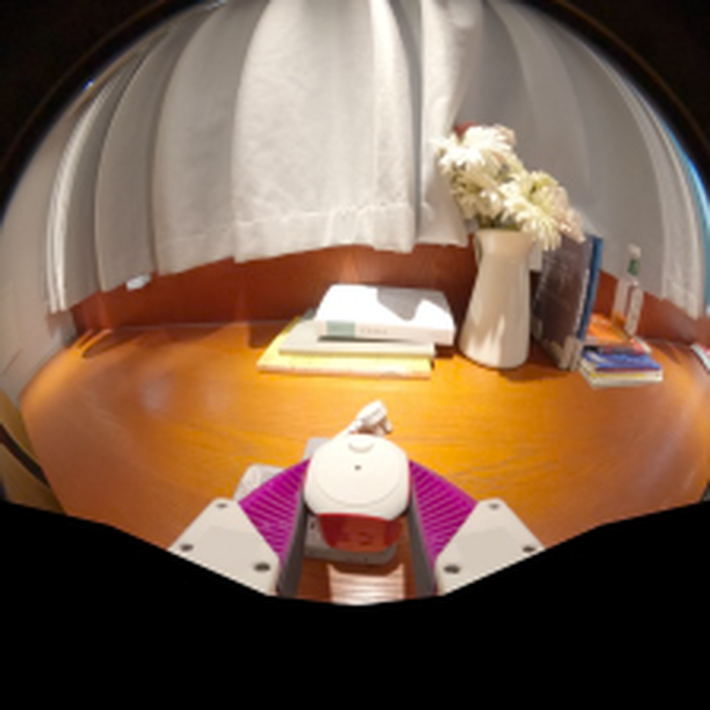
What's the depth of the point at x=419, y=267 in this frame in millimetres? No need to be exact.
527
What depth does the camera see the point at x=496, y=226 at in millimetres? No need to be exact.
331
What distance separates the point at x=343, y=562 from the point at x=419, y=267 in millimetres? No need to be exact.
508
